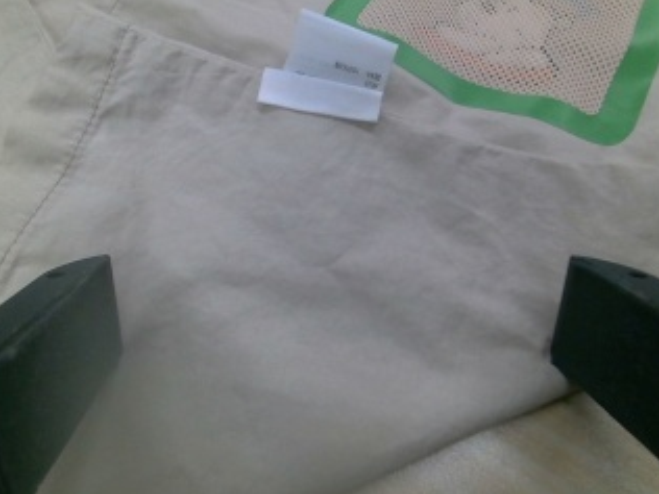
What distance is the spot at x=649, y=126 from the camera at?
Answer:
12.4 cm
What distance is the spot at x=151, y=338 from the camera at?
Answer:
9.2 cm
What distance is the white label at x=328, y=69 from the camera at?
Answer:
12.4 cm
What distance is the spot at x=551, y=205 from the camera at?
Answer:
11.2 cm
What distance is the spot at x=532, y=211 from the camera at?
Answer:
11.1 cm
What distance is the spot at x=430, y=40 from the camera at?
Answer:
13.6 cm
